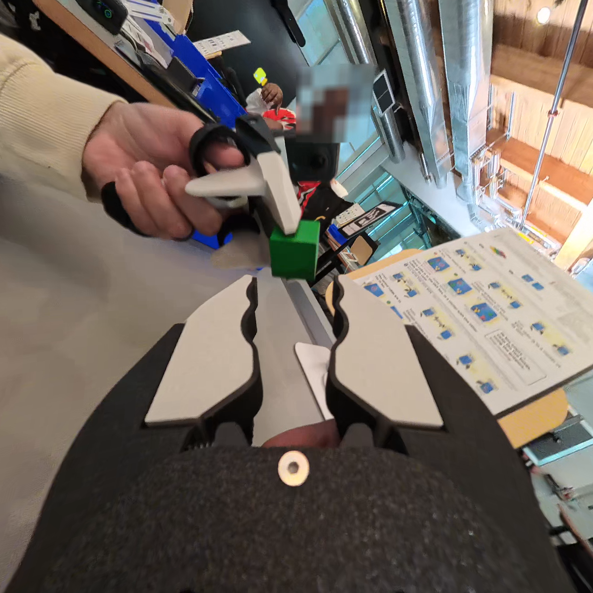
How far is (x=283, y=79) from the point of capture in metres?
3.46

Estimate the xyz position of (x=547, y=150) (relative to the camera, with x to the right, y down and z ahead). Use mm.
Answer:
(3337, -1945, 3308)

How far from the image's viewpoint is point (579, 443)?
119.4 cm

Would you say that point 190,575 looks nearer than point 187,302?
Yes

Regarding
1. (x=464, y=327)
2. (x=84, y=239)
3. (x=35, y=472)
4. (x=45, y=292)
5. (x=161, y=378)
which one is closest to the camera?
(x=161, y=378)

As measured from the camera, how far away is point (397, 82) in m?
4.67

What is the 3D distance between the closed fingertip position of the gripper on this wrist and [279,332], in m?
0.36

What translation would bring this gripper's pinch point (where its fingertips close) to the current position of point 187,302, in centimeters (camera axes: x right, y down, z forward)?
(-15.3, 1.8, 20.6)

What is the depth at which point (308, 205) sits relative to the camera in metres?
1.72

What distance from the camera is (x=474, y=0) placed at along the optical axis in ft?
7.00

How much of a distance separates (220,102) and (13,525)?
937 mm

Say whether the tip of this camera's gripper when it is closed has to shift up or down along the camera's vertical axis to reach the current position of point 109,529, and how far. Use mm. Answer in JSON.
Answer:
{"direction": "down", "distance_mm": 48}

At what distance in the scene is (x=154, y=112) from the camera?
18.3cm

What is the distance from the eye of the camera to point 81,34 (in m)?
0.45

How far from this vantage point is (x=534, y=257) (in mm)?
495

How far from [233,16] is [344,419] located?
429.8 centimetres

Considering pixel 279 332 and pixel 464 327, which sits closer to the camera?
pixel 464 327

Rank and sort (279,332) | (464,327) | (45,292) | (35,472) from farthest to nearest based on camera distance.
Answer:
1. (279,332)
2. (464,327)
3. (45,292)
4. (35,472)

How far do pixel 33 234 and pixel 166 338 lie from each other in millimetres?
277

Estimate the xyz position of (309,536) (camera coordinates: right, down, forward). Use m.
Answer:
(0.002, 0.040, 0.041)

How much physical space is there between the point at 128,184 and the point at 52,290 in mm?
136

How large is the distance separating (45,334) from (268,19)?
14.137ft

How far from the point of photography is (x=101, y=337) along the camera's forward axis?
0.23 metres

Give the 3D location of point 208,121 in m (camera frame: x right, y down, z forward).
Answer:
(-0.227, -0.454, 0.646)

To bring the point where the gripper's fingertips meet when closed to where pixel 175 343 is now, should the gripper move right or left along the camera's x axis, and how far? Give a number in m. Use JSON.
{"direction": "left", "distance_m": 0.040}

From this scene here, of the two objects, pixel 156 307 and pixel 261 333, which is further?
pixel 261 333

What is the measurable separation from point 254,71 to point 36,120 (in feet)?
13.82
